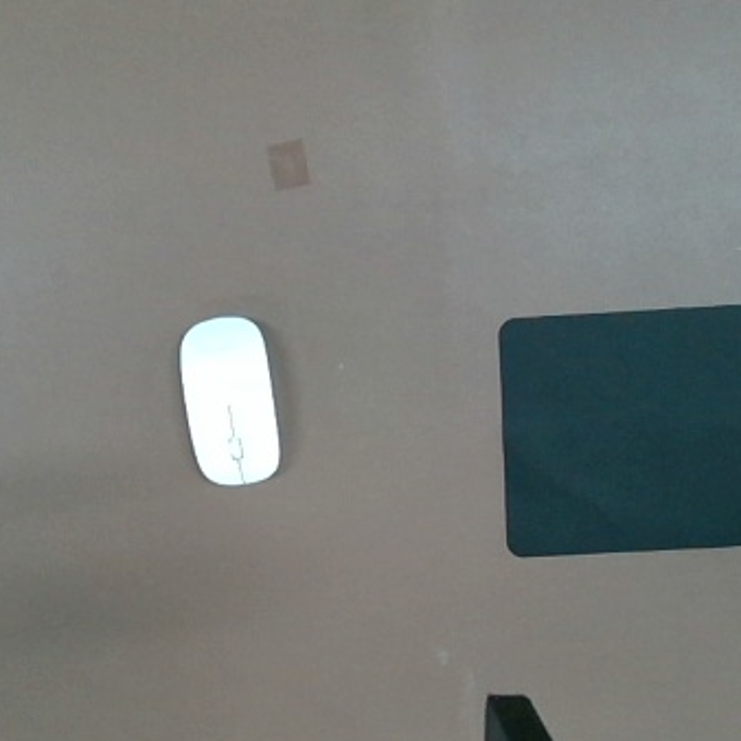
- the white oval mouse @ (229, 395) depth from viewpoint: 560 millimeters
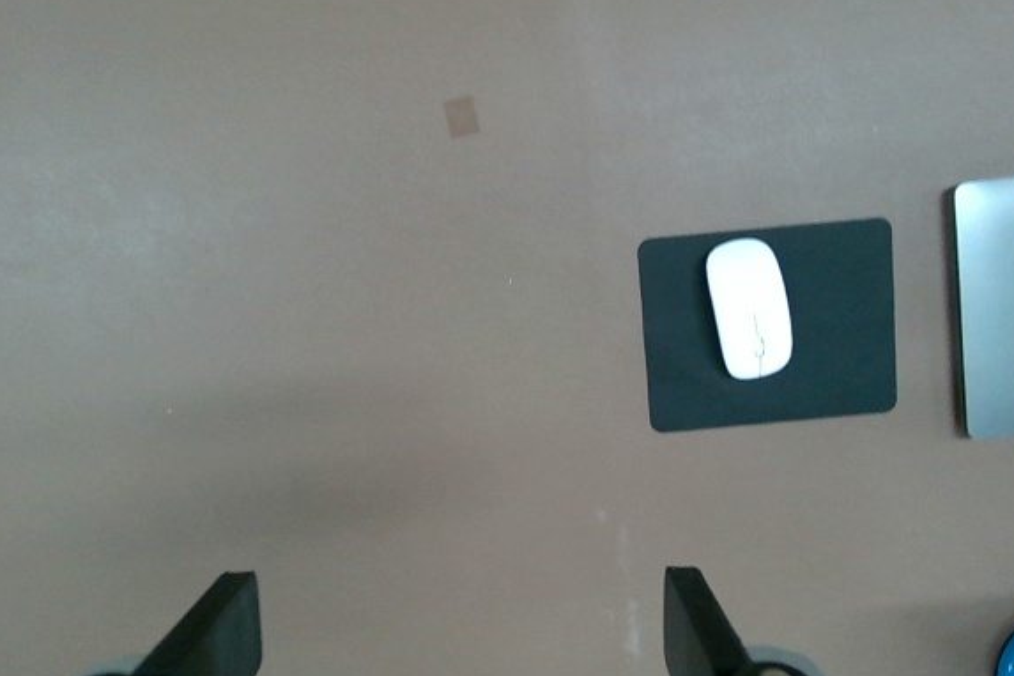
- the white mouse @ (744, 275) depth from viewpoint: 544 millimeters
